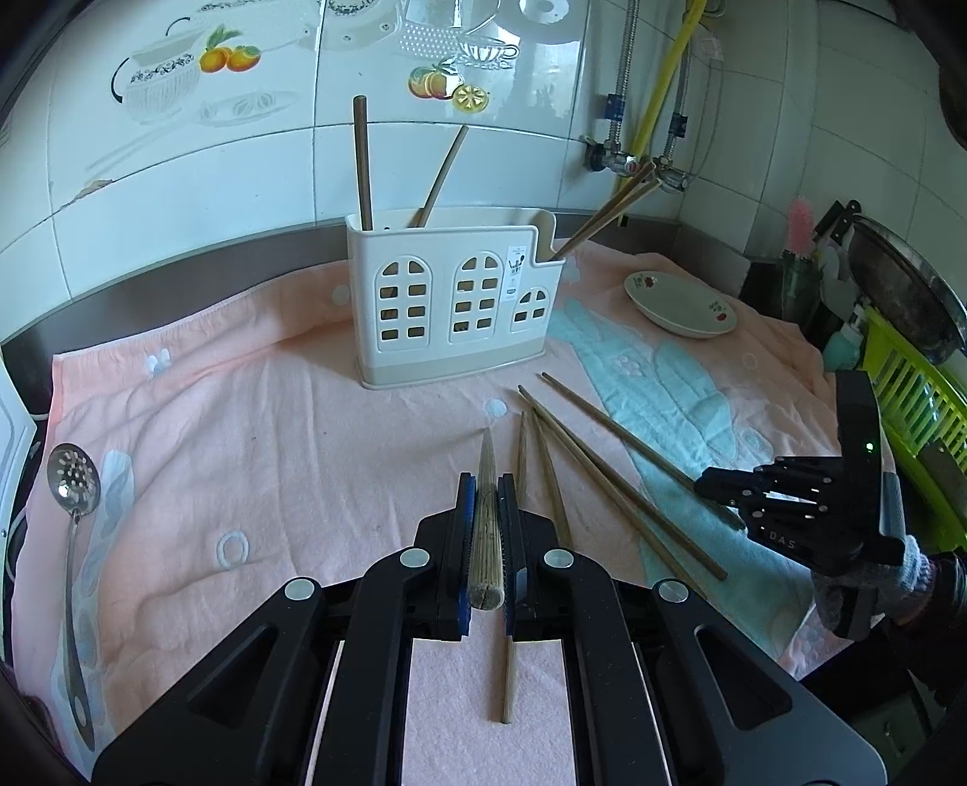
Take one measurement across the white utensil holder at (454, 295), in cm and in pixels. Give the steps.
Physical size ≈ 15.5 cm
Opposite edges: (450, 207), (466, 374)
Size in the image = sqrt((466 - 450)^2 + (374 - 207)^2) = 168 px
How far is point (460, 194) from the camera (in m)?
0.412
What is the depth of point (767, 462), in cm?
29.8
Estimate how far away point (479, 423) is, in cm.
30.5
